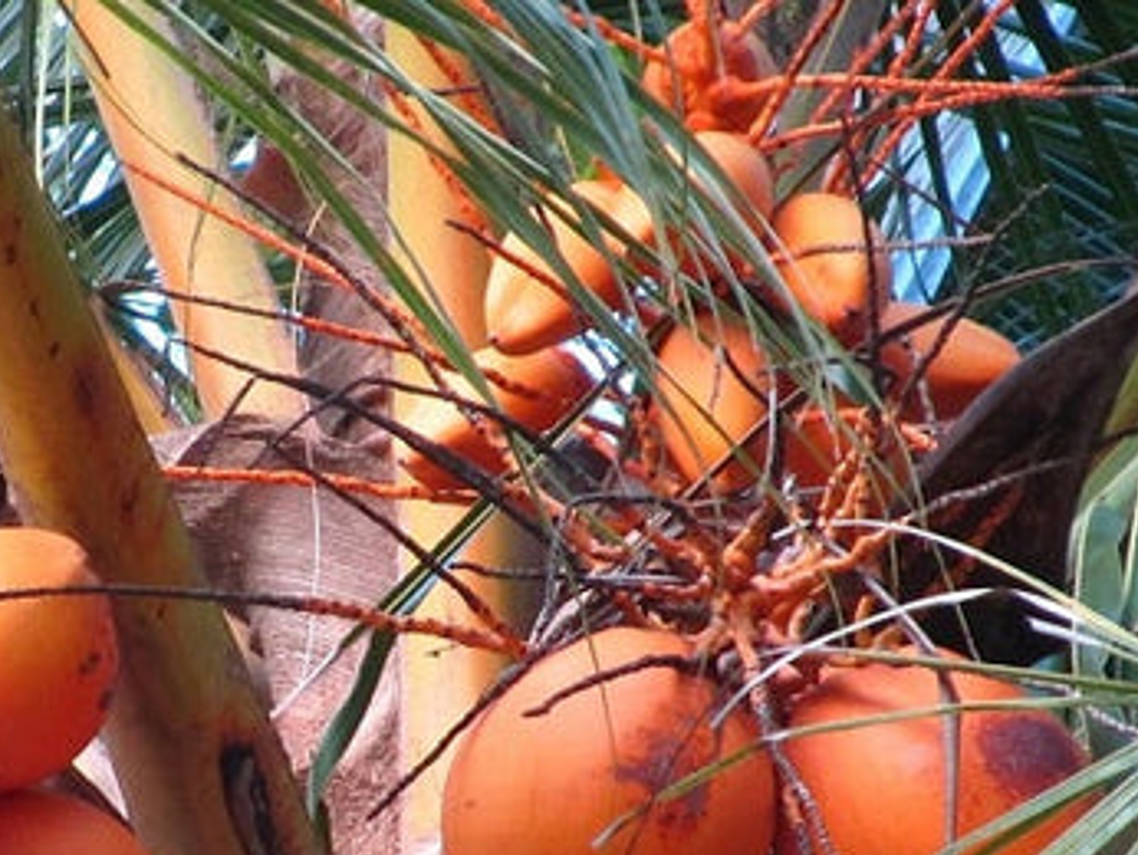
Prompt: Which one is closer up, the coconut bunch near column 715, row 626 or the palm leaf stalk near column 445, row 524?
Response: The coconut bunch

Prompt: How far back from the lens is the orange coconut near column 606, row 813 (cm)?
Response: 242.9 centimeters

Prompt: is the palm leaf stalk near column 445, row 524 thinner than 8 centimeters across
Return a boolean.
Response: True

